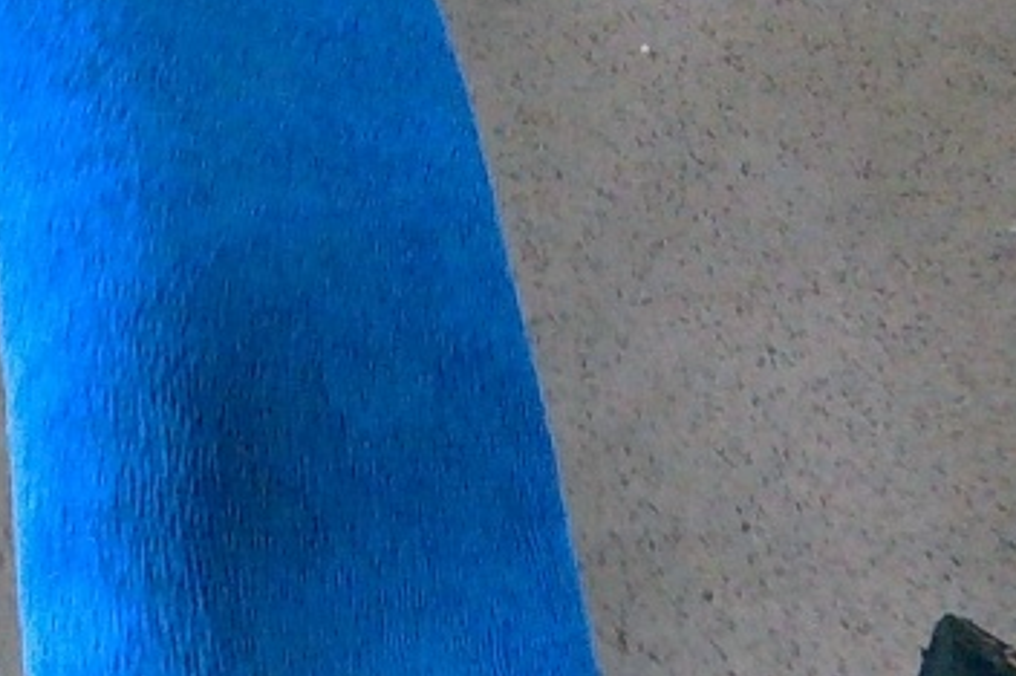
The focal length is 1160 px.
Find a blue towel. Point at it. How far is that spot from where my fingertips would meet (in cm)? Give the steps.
Where the fingertips would meet: at (441, 662), depth ~ 10.2 cm
Blue towel: at (258, 434), depth ~ 19.7 cm
Ahead = object depth - fingertip depth = 19.7 - 10.2 = 9.5 cm
Right of the fingertips ~ -2.3 cm
Down from the fingertips ~ -1.9 cm
Distance = sqrt(ahead**2 + right**2 + down**2) = sqrt(9.5**2 + (-2.3)**2 + (-1.9)**2) = 10.0 cm
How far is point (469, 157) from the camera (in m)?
0.250
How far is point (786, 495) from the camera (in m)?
0.356
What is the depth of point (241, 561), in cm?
18.8
